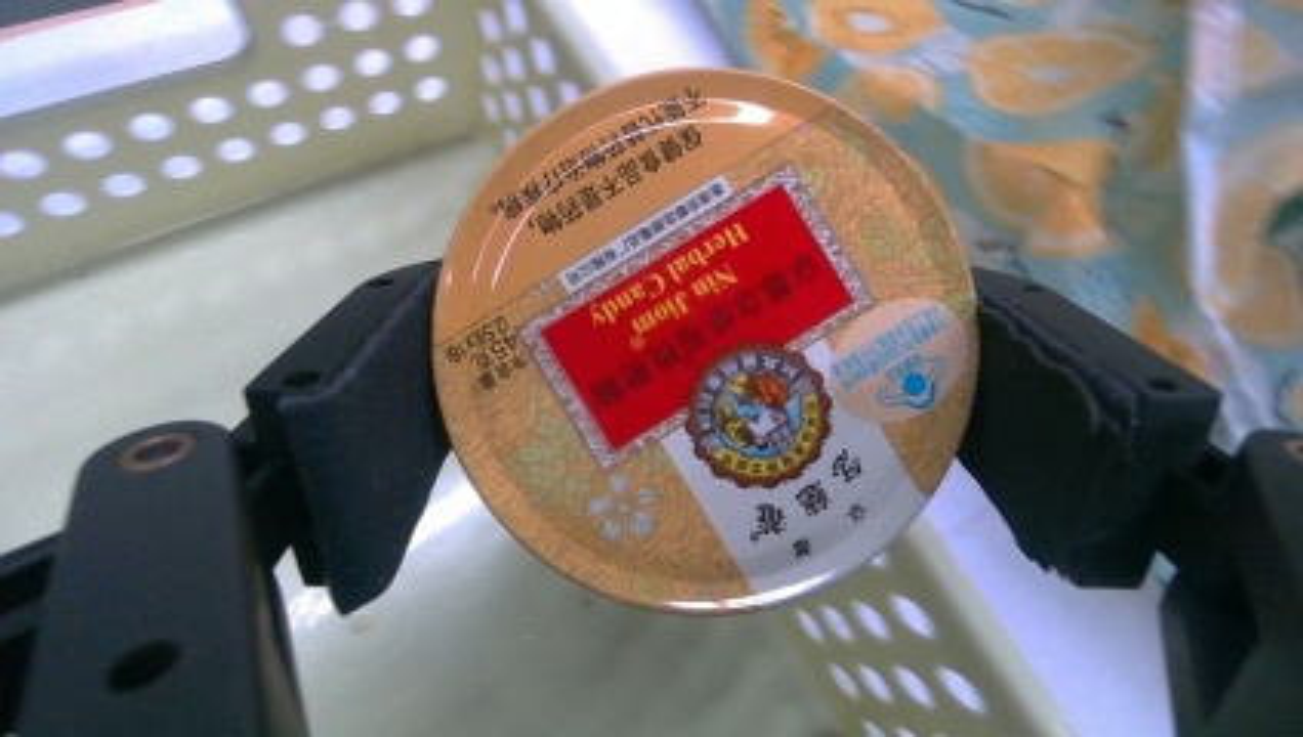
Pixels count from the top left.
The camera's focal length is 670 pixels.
5 inches: is the round tin at column 708, row 327 wider than that? Format: JSON -> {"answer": false}
